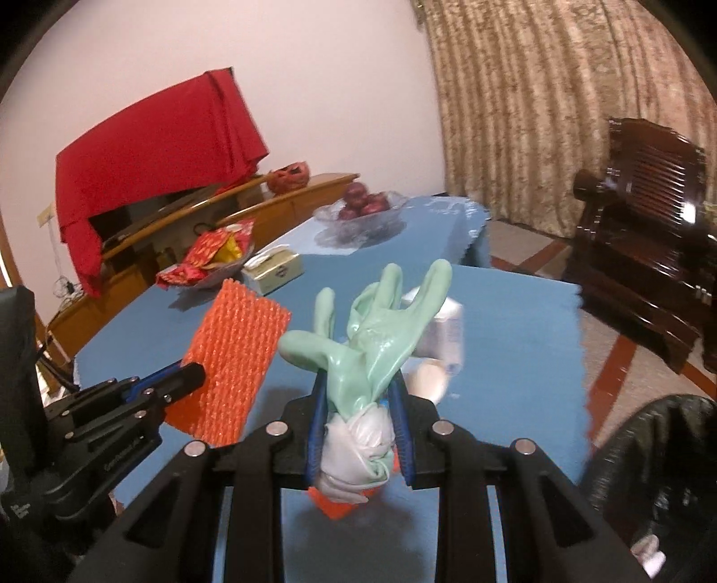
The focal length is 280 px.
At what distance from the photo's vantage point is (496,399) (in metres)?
0.28

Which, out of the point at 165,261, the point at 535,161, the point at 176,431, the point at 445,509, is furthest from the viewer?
the point at 535,161

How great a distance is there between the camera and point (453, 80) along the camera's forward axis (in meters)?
1.72

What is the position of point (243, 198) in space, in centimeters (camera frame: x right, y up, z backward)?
(-60.2, 55.9, -127.7)

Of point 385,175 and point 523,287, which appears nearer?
point 523,287

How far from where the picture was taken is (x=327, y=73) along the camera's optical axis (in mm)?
1420

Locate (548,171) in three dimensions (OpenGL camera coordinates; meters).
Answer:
(1.410, 0.995, -1.511)

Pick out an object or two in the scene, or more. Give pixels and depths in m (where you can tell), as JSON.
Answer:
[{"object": "dark wooden chair", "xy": [650, 215]}, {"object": "pale green rubber glove", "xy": [377, 332], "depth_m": 0.118}, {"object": "black bin", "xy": [659, 476]}, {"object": "tissue box", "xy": [274, 267], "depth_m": 0.573}]

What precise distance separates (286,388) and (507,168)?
2288 millimetres

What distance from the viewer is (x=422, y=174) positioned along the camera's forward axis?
223.2 centimetres

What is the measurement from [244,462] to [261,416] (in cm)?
28.9

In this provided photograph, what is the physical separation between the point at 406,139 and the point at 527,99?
3.588ft

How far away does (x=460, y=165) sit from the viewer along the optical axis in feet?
7.15

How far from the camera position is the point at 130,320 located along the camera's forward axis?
0.66 metres

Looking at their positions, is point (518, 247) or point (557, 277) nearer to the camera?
point (557, 277)

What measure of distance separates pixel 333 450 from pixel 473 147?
8.359 feet

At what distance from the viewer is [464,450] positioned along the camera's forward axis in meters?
0.07

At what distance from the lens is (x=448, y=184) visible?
7.890ft
